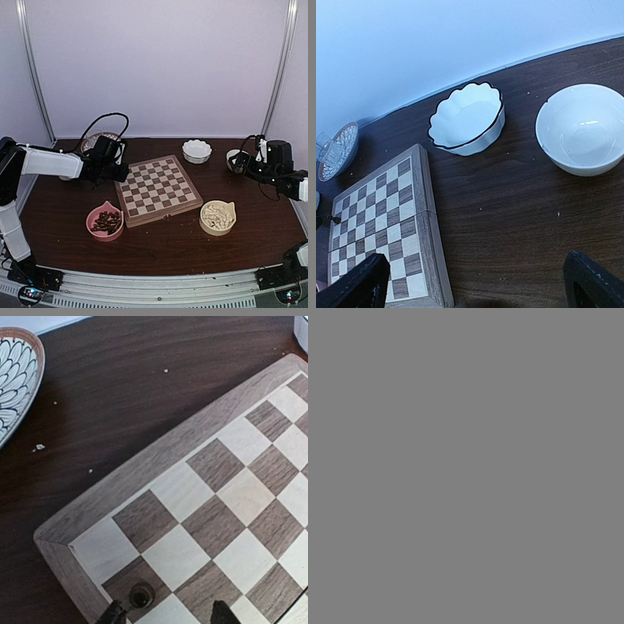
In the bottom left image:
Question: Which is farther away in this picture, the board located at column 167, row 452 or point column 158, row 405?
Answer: point column 158, row 405

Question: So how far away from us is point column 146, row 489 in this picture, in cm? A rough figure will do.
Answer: 17 cm

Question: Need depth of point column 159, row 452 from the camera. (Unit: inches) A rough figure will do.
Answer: 7 in

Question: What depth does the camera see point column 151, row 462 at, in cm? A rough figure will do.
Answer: 18 cm

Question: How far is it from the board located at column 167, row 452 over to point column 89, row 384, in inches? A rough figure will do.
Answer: 5 in

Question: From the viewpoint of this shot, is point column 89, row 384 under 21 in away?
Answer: yes

